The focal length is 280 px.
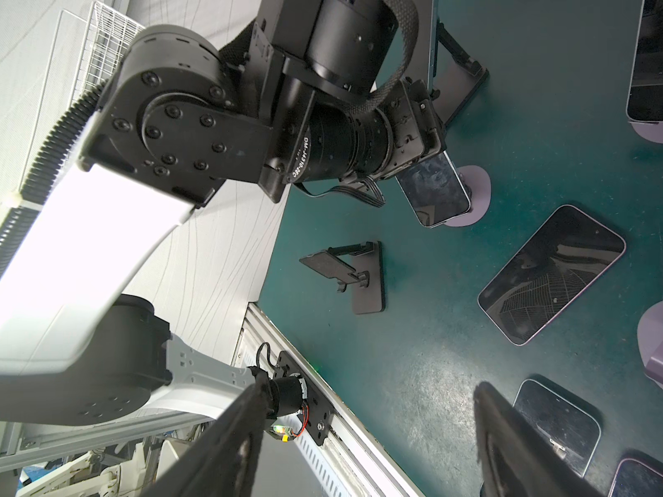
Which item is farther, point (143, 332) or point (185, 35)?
point (143, 332)

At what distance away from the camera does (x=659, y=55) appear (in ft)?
0.565

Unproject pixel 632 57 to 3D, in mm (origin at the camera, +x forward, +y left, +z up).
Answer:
(246, -315, 188)

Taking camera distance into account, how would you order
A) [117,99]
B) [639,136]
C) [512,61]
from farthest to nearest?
[512,61] → [639,136] → [117,99]

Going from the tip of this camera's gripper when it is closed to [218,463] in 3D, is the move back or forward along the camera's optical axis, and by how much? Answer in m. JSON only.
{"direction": "back", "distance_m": 0.022}

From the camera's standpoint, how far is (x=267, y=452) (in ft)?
2.129

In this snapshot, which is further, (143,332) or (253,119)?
(143,332)

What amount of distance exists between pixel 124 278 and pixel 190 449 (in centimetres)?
16.2

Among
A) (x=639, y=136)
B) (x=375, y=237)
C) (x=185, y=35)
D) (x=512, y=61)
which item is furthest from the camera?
(x=375, y=237)

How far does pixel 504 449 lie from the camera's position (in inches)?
2.74

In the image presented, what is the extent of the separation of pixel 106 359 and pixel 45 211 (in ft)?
0.471

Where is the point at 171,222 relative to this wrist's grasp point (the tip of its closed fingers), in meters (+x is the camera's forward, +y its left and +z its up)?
(0.081, 0.103, 0.062)

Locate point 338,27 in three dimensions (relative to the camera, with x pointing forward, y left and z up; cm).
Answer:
(14.1, -0.4, 10.6)

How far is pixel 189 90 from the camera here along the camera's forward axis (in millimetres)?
135

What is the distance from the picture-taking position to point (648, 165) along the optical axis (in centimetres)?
22.8

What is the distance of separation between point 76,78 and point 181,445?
87.1cm

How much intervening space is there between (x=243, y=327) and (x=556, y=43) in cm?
86.8

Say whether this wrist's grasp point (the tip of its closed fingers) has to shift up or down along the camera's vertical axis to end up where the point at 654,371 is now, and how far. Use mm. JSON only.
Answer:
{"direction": "down", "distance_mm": 39}

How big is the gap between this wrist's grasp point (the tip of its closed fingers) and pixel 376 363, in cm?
38.2

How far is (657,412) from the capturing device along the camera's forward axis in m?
0.206

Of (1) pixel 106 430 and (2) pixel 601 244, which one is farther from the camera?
(1) pixel 106 430

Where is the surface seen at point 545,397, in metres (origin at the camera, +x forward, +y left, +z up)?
(0.264, -0.220, -0.144)

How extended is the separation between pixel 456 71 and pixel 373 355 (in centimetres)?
44.2

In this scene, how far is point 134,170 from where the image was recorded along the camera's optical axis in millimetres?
153

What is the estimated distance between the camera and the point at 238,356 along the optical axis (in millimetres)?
831

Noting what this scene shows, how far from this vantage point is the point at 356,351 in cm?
48.9

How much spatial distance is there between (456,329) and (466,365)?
1.65 inches
